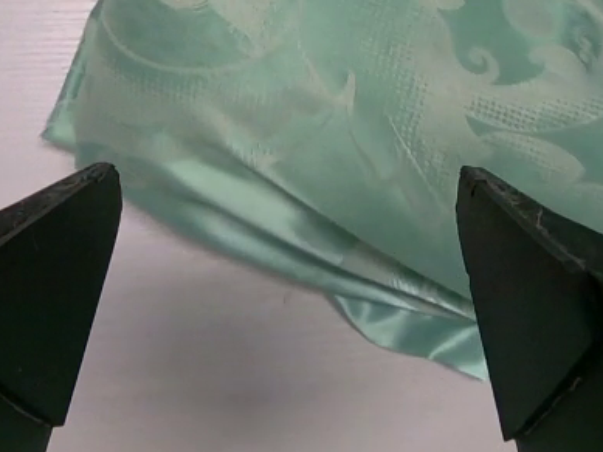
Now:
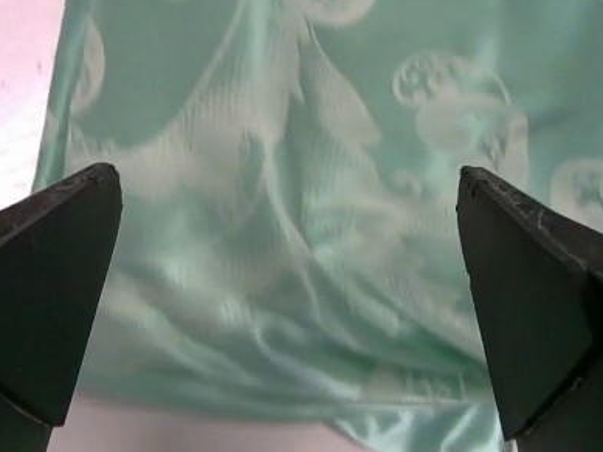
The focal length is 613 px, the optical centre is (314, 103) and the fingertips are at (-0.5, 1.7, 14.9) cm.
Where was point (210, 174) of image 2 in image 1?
out of view
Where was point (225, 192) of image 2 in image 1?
[249, 21]
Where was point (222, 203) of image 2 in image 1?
[244, 31]
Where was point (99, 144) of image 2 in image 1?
out of view
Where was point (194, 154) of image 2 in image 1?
out of view
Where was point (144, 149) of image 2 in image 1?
out of view
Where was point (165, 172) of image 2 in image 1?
out of view
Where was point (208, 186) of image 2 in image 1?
[233, 9]
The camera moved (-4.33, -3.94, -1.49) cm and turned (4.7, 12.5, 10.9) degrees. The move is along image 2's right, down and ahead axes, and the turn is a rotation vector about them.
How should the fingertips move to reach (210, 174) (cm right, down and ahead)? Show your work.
In image 1: out of view, so can't triangulate
Estimated depth: about 23.7 cm
Right of the camera = (x - centre x) * depth / focal length = (210 - 314) * 23.7 / 613 = -4.0 cm
Down from the camera = (y - centre y) * depth / focal length = (174 - 103) * 23.7 / 613 = 2.7 cm
From the fingertips = (right, down, depth) - fingertips = (-4.0, 2.7, 23.7) - (-0.5, 1.7, 14.9) = (-3.5, 1.0, 8.8) cm
Between the fingers? no
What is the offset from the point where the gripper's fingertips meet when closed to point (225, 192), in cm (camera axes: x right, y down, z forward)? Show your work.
In image 1: (249, 21)
Lens distortion: small
With the camera's turn undone = (249, 21) rotated by (-4.7, -12.5, -10.9) degrees = (100, 96)
Disparity in x = 100 - 225 = -125 px
Pixels from centre = 100 - 314 = -214 px
Depth = (focal length * move right - pixels from centre * move ahead) / disparity = (613 * (-4.33) - (-214) * (-1.49)) / (-125) = (-2654.29 - 318.86) / (-125) = -2973.15 / (-125) = 23.8 cm
Right of the camera = (x - centre x) * depth / focal length = (225 - 314) * 23.8 / 613 = -3.5 cm
Down from the camera = (y - centre y) * depth / focal length = (192 - 103) * 23.8 / 613 = 3.5 cm
From the fingertips = (right, down, depth) - fingertips = (-3.5, 3.5, 23.8) - (-0.5, 1.7, 14.9) = (-3.0, 1.8, 8.9) cm
Between the fingers? no
